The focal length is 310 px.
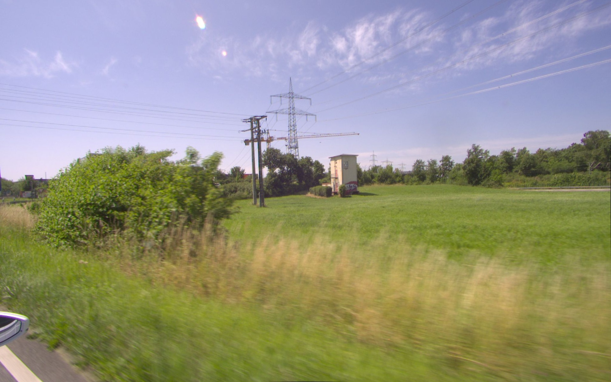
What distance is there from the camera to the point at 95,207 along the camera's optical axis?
8664 millimetres

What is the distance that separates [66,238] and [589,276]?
14.8 metres

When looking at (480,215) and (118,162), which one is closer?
(118,162)

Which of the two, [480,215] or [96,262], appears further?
[480,215]

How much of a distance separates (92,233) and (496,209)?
32.0m

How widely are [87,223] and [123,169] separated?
2.41 m

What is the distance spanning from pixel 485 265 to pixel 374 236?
6.62 metres

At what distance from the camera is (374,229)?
19071 millimetres

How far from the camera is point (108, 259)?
7003 millimetres

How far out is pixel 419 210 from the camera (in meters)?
31.9

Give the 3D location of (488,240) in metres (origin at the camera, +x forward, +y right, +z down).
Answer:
(15.51, 9.04, 2.09)

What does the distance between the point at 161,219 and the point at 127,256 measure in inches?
42.8

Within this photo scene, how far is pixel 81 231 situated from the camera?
8659 mm

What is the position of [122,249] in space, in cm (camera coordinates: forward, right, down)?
(717, -422, 116)

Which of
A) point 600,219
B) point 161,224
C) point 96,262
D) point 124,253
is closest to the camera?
point 96,262

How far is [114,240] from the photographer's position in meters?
8.00

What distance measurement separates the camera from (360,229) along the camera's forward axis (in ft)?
66.6

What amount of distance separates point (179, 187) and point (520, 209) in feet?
104

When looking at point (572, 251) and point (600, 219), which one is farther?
point (600, 219)

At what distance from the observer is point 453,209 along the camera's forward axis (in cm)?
3106

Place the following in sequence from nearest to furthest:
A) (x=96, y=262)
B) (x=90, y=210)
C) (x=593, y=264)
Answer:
(x=96, y=262) < (x=90, y=210) < (x=593, y=264)

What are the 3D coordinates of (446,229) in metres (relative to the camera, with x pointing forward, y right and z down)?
(18.38, 8.30, 1.81)

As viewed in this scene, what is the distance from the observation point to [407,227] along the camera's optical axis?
2010 cm
